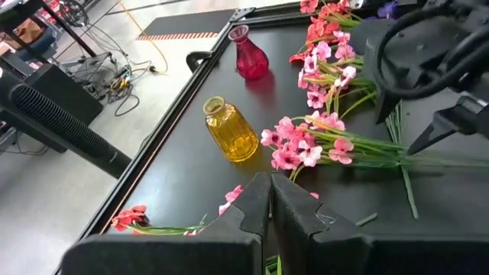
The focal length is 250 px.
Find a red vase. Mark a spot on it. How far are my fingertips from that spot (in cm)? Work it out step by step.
Where the fingertips would meet: pixel (269, 183), depth ≈ 11.0 cm
Red vase: pixel (252, 59), depth ≈ 49.6 cm
Ahead = object depth - fingertip depth = 49.6 - 11.0 = 38.6 cm
Right of the fingertips ≈ 0.2 cm
Down from the fingertips ≈ -17.9 cm
Distance = √(ahead² + right² + down²) = √(38.6² + 0.2² + (-17.9)²) = 42.5 cm
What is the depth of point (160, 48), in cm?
286.8
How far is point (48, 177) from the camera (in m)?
2.182
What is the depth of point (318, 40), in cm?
48.9
